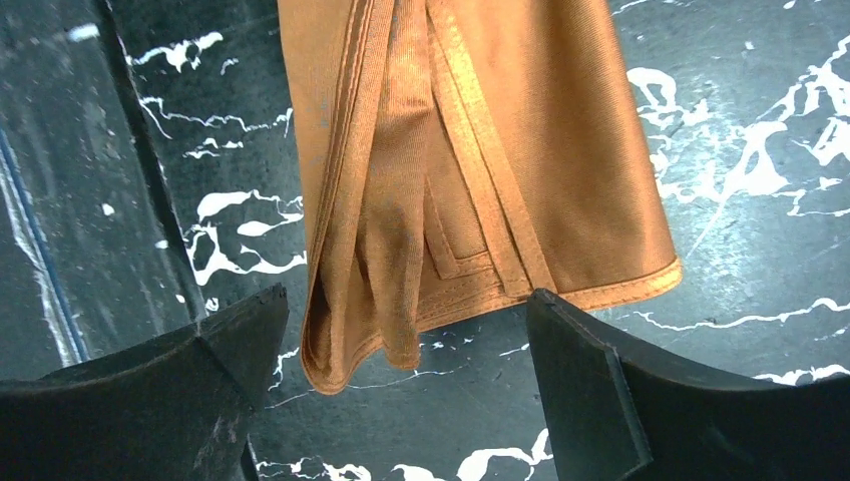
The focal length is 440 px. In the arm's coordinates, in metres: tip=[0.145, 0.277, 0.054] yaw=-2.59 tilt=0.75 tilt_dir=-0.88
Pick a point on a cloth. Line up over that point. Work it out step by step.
Cloth: at (479, 189)
Spot straight below the gripper: (407, 289)
Offset right in the image ≈ 0.026 m
Offset up in the image ≈ 0.036 m
Image right, in the arm's axes = (cos(yaw), sin(yaw)) = (cos(-2.59), sin(-2.59)) = (-0.852, -0.524)
Image up, in the arm's axes = (-sin(yaw), cos(yaw)) = (0.524, -0.852)
Move = offset right × image right + offset up × image up = 0.026 × (-0.852, -0.524) + 0.036 × (0.524, -0.852) = (-0.003, -0.044) m
Target = tip + move = (0.145, 0.277) + (-0.003, -0.044) = (0.142, 0.233) m
Distance to move = √((-0.003)² + (-0.044)²) = 0.044 m
Lined up already (within 0.02 m)? 0.044 ≥ 0.02, so no
